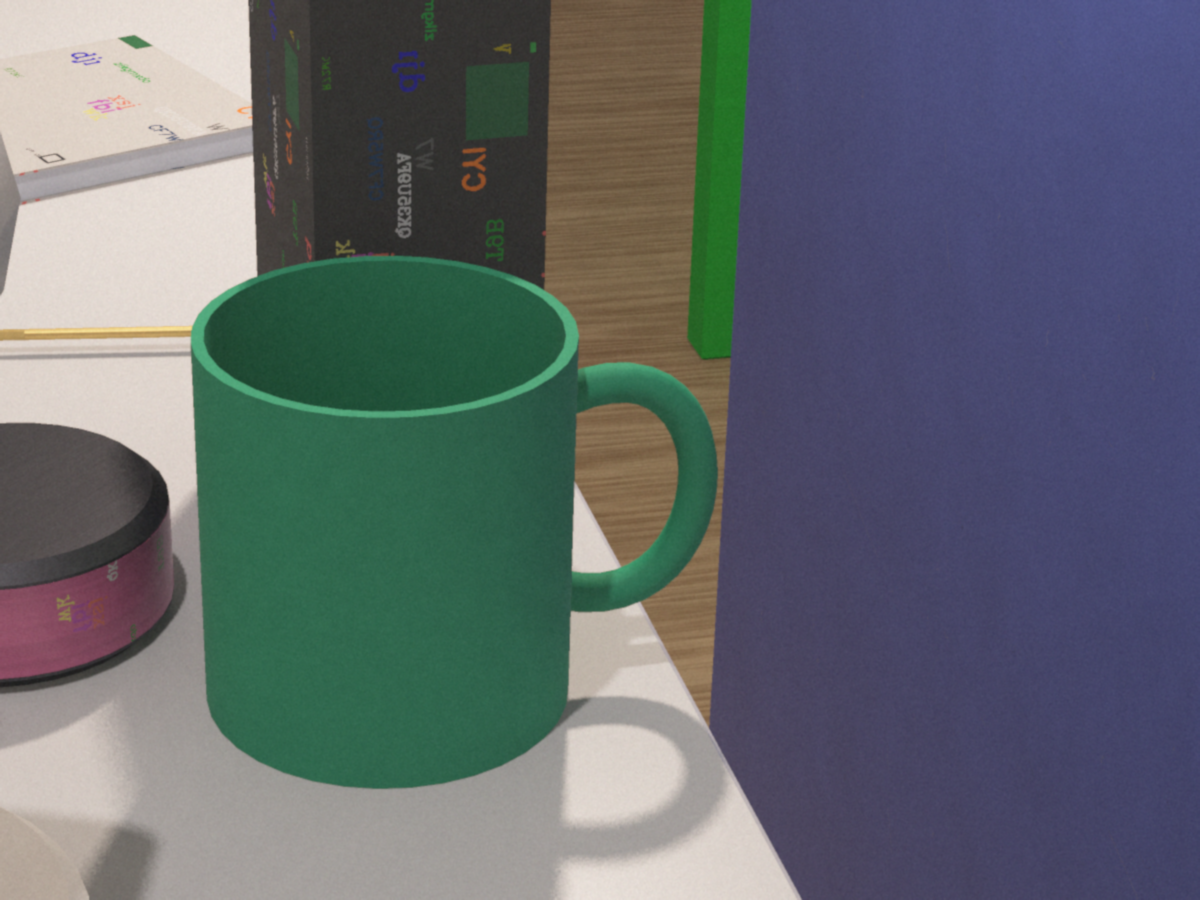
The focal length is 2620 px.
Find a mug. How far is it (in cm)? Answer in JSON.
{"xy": [405, 523], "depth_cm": 58.4}
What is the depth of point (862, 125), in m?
1.284
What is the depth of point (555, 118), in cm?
301.0
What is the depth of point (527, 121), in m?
0.677
